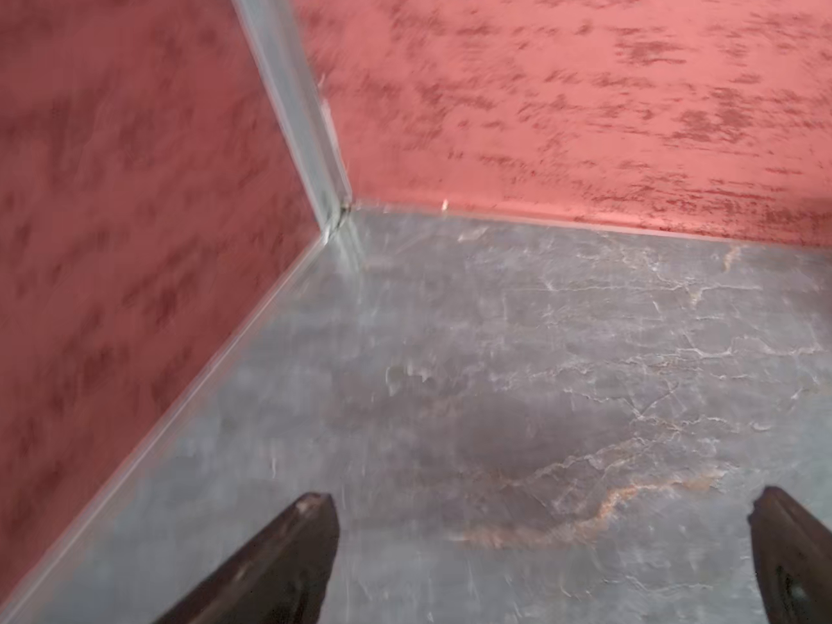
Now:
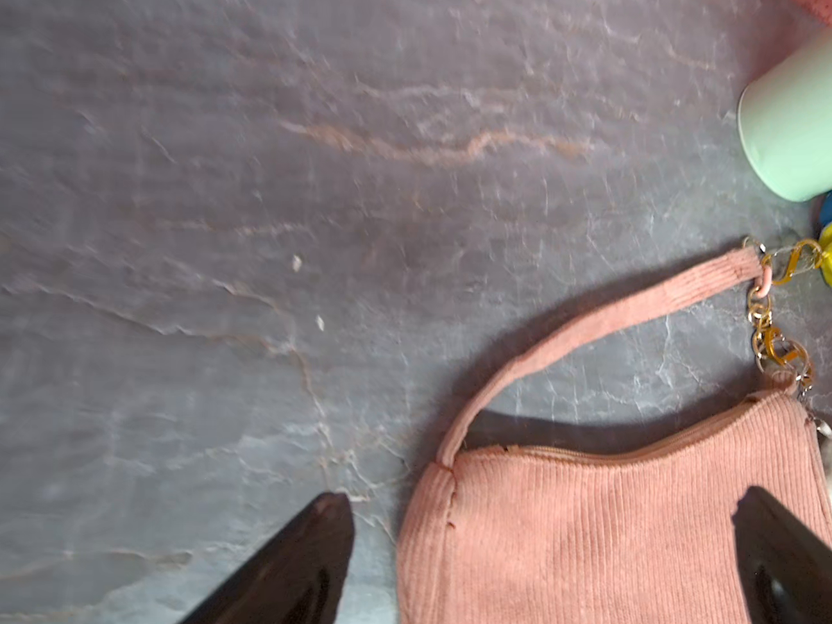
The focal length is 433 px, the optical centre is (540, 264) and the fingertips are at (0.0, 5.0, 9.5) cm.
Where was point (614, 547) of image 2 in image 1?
out of view
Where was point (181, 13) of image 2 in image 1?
[382, 464]
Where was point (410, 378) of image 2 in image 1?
out of view
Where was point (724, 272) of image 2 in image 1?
out of view
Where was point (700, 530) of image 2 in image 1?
out of view
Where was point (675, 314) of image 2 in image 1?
out of view
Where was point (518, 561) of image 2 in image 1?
out of view
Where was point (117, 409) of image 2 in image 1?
out of view
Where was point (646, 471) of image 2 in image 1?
out of view
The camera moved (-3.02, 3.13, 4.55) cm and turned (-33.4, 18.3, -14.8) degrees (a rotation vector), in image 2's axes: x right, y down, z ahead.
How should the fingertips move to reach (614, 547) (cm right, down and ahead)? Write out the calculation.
Same point in image 1: out of view, so can't triangulate
Depth ≈ 21.7 cm
Right of the camera ≈ 3.7 cm
Down from the camera ≈ 13.3 cm
Offset = (right, down, depth) - fingertips = (3.7, 13.3, 21.7) - (0.0, 5.0, 9.5) = (3.7, 8.3, 12.2) cm
Between the fingers? no
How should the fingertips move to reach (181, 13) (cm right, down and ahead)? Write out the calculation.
Same point in image 1: (382, 464)
Lens distortion: small, but non-square pixels can throw off triangulation
Depth ≈ 20.7 cm
Right of the camera ≈ -17.2 cm
Down from the camera ≈ -11.3 cm
Offset = (right, down, depth) - fingertips = (-17.2, -11.3, 20.7) - (0.0, 5.0, 9.5) = (-17.2, -16.3, 11.2) cm
Between the fingers? no
